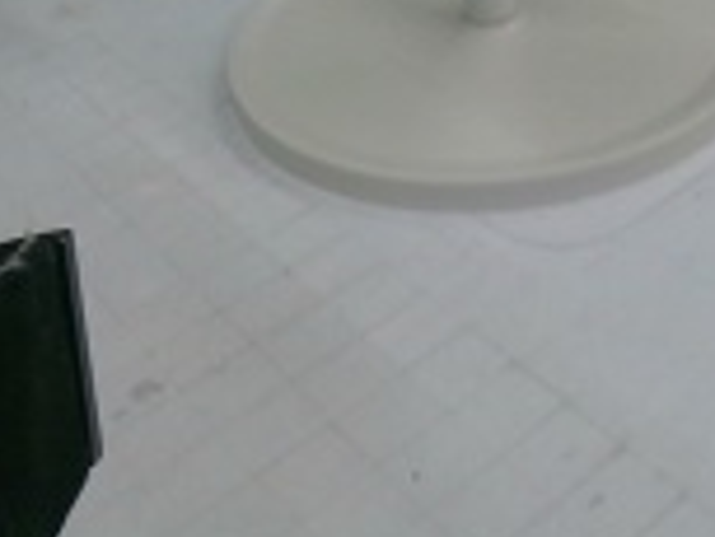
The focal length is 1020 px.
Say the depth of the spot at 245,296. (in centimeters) 31.0
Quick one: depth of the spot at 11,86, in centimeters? 42.8
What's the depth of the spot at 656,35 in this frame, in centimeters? 35.9
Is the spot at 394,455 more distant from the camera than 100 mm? Yes
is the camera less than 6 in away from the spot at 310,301 No
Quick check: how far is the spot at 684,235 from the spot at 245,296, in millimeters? 133
